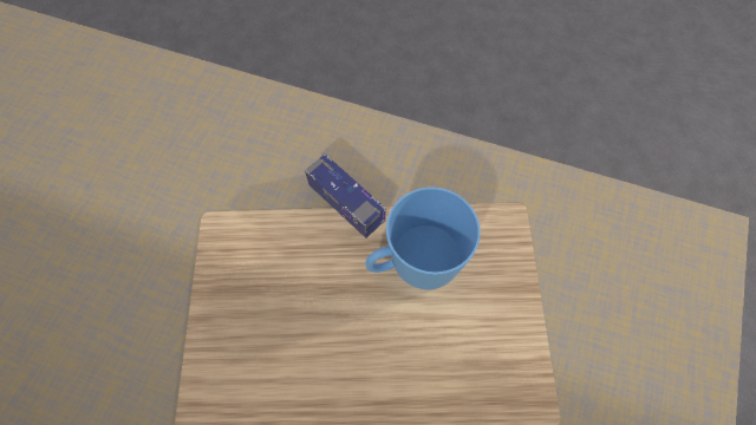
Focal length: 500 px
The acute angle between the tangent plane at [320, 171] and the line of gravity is 90 deg.
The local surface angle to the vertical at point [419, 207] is 5 deg.
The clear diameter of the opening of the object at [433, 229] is 0.093 m.
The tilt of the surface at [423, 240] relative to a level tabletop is 0 deg.
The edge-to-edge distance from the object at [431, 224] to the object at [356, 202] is 0.023 m.
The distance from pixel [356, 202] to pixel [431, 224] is 0.098 m.
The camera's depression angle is 66 deg.
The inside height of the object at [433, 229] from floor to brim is 0.083 m.
